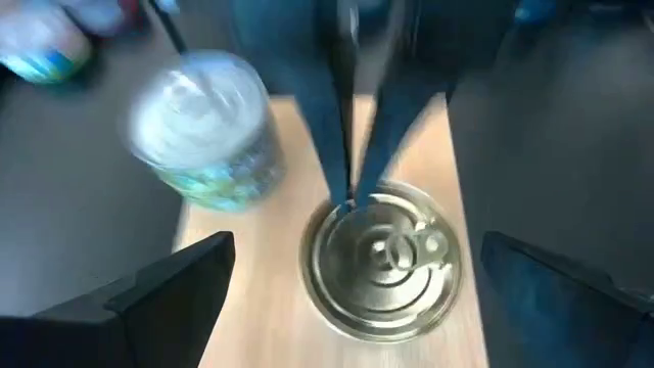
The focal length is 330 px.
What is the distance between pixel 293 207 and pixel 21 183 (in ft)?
0.916

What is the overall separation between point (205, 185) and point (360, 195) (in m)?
0.111

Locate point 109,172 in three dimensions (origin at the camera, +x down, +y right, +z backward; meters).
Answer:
(-0.014, -0.209, -0.312)

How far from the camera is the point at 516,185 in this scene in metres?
0.280

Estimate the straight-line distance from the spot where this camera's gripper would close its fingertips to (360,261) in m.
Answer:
0.104

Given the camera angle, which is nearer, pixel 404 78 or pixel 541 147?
pixel 404 78

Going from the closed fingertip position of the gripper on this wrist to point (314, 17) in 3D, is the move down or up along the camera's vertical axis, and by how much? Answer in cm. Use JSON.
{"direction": "up", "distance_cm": 5.6}

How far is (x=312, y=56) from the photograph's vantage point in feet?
0.273

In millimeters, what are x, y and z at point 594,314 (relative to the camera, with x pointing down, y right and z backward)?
(26, 54, -67)

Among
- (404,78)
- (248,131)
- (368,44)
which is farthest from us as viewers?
(368,44)

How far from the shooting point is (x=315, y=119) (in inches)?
3.96

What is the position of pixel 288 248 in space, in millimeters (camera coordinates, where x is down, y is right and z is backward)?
(41, -28, -223)

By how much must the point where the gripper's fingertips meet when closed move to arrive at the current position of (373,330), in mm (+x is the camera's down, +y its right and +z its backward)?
(65, 15, -83)

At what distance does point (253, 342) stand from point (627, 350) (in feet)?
0.595

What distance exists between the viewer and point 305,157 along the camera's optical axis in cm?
25.4

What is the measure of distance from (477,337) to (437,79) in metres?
0.168

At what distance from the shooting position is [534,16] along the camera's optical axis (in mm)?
358

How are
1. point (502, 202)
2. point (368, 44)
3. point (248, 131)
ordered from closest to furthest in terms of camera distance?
point (248, 131) → point (502, 202) → point (368, 44)

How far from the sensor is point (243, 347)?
19.7 centimetres

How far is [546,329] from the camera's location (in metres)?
0.080

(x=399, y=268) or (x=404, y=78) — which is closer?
(x=404, y=78)

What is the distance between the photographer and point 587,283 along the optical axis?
6.9cm

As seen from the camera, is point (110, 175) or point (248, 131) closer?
point (248, 131)

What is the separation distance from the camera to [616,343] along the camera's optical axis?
0.207ft

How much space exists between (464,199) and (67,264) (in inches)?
13.19

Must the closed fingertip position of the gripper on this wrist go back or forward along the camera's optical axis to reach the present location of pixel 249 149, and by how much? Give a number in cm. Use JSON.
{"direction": "forward", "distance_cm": 7.9}

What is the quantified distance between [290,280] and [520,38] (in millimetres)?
351
